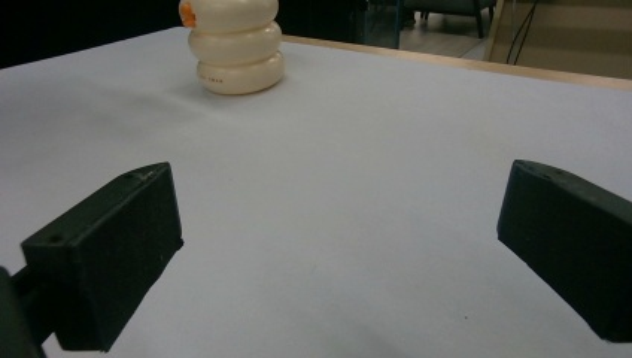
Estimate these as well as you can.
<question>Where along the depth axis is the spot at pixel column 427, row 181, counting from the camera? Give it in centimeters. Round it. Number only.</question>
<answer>22</answer>
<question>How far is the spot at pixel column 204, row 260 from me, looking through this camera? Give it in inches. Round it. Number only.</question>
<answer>7</answer>
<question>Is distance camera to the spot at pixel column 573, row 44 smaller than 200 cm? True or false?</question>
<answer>True</answer>
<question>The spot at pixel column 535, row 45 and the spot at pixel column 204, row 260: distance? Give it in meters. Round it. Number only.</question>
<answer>1.54</answer>
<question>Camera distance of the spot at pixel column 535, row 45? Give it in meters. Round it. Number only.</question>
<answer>1.26</answer>
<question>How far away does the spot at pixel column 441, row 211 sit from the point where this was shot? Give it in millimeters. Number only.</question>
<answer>196</answer>
